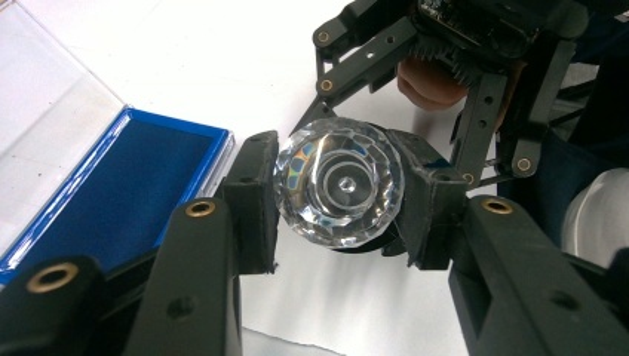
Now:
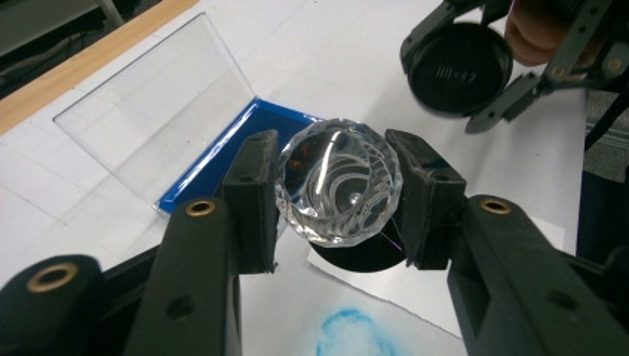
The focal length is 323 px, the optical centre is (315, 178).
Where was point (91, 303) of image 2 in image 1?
on the gripper
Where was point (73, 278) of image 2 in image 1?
on the gripper
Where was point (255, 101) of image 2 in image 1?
[126, 111]
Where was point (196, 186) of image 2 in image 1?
[50, 239]
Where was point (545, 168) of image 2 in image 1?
hidden
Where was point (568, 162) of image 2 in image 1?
hidden
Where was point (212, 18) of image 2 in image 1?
[65, 0]
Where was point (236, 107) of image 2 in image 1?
[102, 121]
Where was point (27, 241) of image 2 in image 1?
out of view
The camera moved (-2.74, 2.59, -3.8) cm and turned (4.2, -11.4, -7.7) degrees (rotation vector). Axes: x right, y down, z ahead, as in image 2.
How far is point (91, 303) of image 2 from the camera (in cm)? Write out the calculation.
Same point in image 1: it moves with the camera, so can't triangulate
Estimated depth ≈ 5.6 cm
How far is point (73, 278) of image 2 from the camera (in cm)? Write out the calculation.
Same point in image 1: it moves with the camera, so can't triangulate
Estimated depth ≈ 5.6 cm
